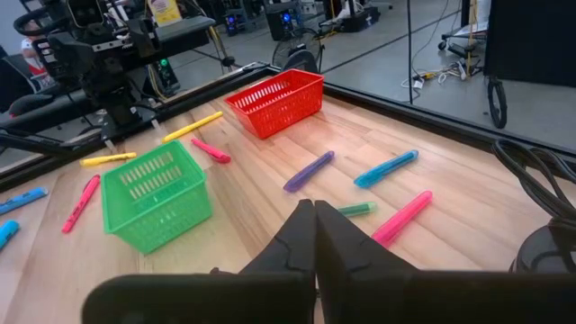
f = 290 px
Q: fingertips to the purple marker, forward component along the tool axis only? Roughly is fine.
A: 25 centimeters
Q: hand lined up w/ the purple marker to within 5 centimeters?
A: no
